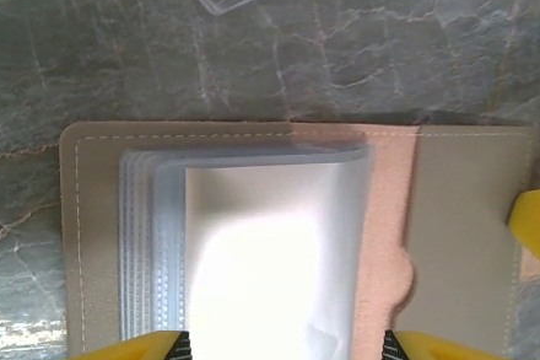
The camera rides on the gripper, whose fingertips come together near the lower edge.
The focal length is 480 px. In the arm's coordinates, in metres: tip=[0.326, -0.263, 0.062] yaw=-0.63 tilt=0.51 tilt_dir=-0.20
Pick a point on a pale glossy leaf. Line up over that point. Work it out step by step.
Pale glossy leaf: pixel (260, 309)
Spot straight below the gripper: (222, 276)
Gap right in the image ~ 0.010 m
Gap up in the image ~ -0.012 m
Image right, in the arm's axes = (cos(yaw), sin(yaw)) = (cos(-0.63), sin(-0.63)) = (0.808, -0.589)
Image up, in the arm's axes = (-sin(yaw), cos(yaw)) = (0.589, 0.808)
Move = gap right * image right + gap up * image up = 0.010 * (0.808, -0.589) + (-0.012) * (0.589, 0.808) = (0.001, -0.016) m
Target = tip + move = (0.326, -0.263) + (0.001, -0.016) = (0.327, -0.279) m
Distance to move = sqrt(0.001**2 + (-0.016)**2) = 0.016 m
Lined up to begin with (within 0.02 m)? 0.016 < 0.02, so yes
